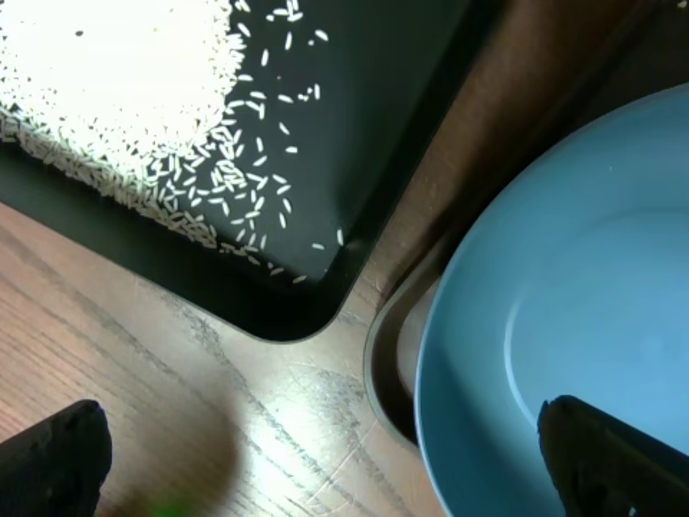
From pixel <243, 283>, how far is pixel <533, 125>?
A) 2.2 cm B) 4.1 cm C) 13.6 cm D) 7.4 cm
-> C
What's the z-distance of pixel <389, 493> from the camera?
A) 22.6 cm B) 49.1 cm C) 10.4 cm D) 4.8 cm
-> A
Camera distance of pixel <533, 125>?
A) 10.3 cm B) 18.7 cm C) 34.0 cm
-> B
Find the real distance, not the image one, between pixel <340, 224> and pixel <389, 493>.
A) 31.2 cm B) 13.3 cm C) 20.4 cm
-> B
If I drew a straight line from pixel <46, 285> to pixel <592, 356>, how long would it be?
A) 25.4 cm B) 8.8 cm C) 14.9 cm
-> A
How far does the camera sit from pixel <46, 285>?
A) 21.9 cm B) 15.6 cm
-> A
